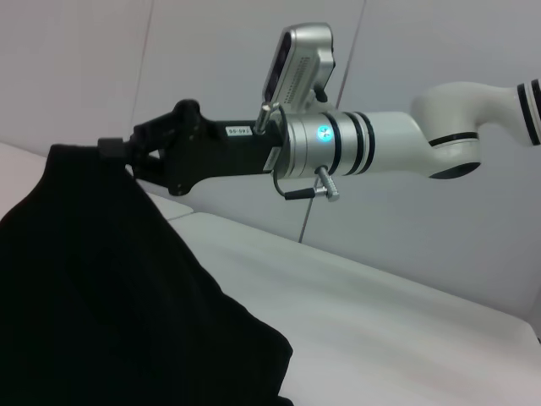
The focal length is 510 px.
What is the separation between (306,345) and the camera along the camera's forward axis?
52.0cm

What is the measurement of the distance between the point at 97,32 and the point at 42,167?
0.261 metres

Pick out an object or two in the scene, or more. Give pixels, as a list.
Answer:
- hanging black shirt [84,297]

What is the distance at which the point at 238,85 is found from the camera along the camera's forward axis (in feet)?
2.869

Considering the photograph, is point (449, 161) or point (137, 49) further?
point (137, 49)

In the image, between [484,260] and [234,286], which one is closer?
[234,286]

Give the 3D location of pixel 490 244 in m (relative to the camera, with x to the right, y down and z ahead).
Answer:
(0.345, 0.059, 0.795)

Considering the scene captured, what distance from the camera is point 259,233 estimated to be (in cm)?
88.2

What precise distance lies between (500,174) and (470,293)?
7.54 inches

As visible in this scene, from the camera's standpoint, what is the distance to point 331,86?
82.8cm

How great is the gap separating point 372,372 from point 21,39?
87.7cm

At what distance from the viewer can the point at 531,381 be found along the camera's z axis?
0.570 m

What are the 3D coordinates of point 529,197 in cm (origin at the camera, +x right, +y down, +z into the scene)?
(39.0, -1.2, 76.7)

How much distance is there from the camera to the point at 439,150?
0.512m

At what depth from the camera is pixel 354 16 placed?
79.7 centimetres

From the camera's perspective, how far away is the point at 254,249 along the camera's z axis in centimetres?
78.3

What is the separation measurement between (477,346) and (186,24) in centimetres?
66.6

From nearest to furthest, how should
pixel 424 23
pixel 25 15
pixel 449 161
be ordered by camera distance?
pixel 449 161 < pixel 424 23 < pixel 25 15
